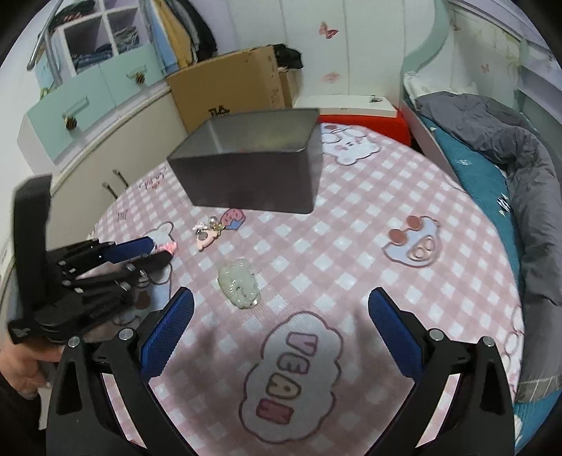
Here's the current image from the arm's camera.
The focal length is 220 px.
Out of pixel (331, 75) and pixel (292, 228), closest to the camera is pixel (292, 228).
Looking through the camera, pixel (160, 91) is about 78.4 cm away.
Between pixel (226, 396) and pixel (165, 280), the lens is nearest to pixel (226, 396).
Of pixel (326, 390) and pixel (137, 244), the one sitting further away is pixel (137, 244).
